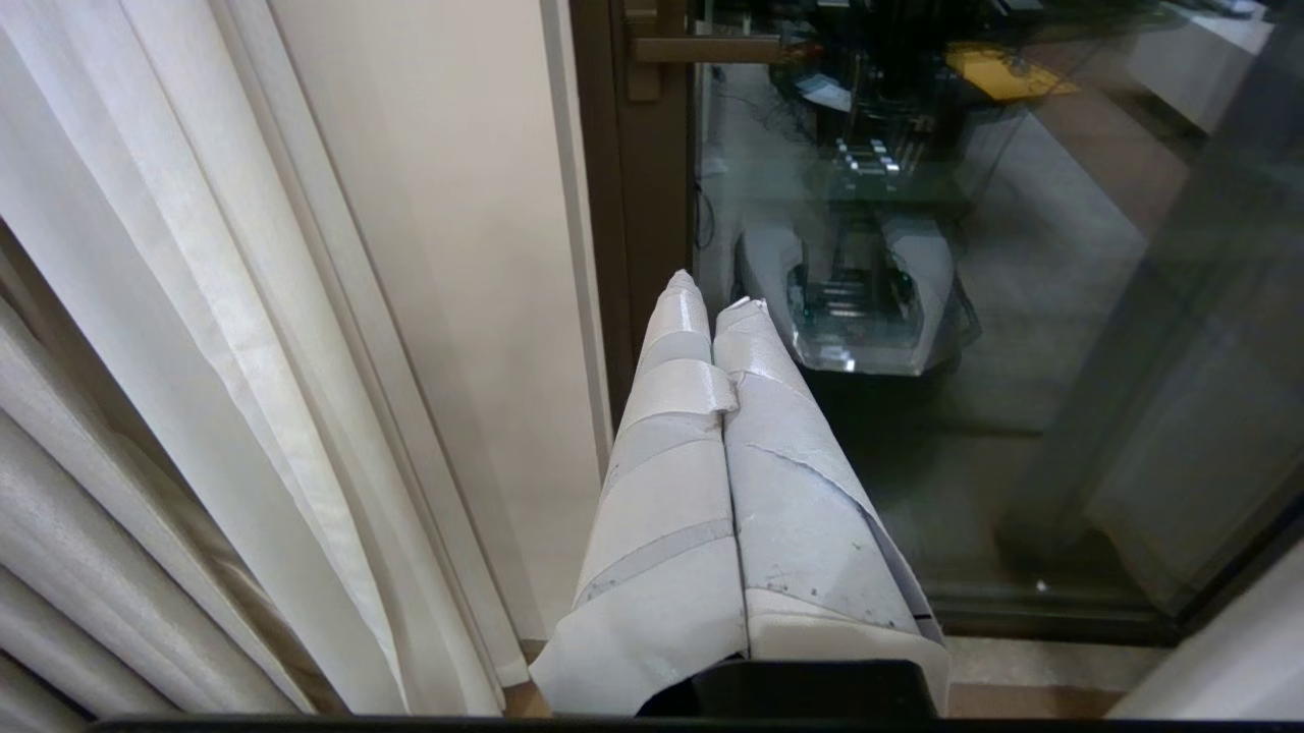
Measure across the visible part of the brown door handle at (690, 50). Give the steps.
True size ≈ 12.6 cm
Edges: (628, 50), (780, 50)
Size in the image = 780 - 628 = 152 px
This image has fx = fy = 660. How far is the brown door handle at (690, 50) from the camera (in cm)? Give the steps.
Depth = focal length * true size / size in the image = 660 * 12.6 / 152 = 54.7 cm
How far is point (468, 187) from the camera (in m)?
0.564
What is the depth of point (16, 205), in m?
0.388
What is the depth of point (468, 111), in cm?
51.8
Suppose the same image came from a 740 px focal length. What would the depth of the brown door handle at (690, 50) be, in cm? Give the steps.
Depth = focal length * true size / size in the image = 740 * 12.6 / 152 = 61.3 cm
